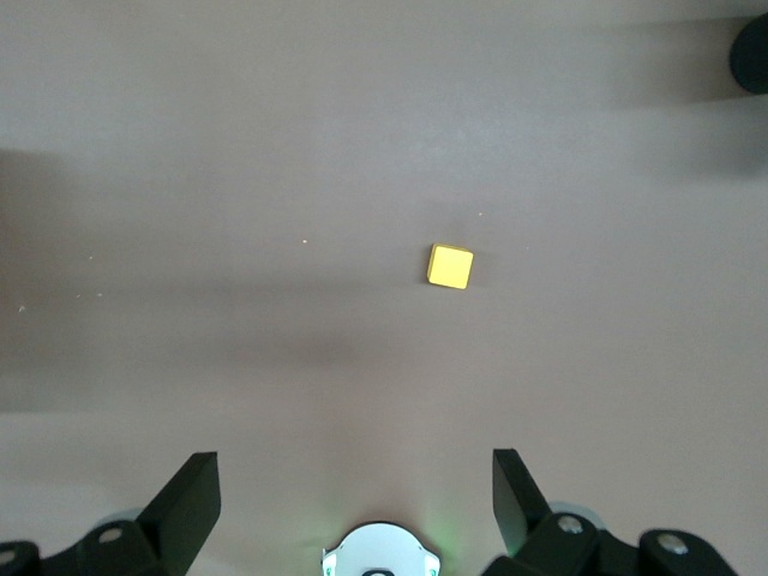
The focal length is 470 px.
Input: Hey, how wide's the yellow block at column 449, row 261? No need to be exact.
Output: approx. 2 inches
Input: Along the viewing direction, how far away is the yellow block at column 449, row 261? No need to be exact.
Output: approx. 24 inches
